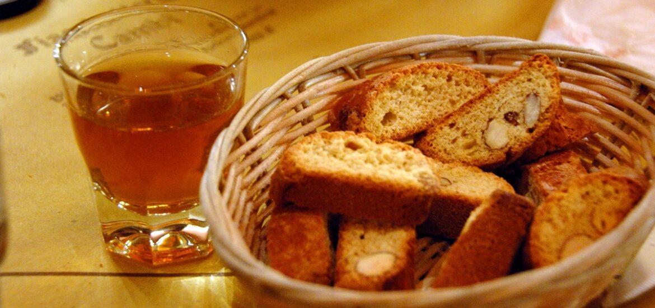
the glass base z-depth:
28.1cm
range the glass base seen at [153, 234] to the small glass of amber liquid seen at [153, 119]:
4.6cm
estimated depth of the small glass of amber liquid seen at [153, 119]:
25.9cm
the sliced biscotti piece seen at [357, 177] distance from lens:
25.4cm
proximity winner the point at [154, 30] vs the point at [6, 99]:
The point at [154, 30]
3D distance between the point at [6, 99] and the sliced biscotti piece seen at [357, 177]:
18.2cm
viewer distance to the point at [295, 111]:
29.4cm
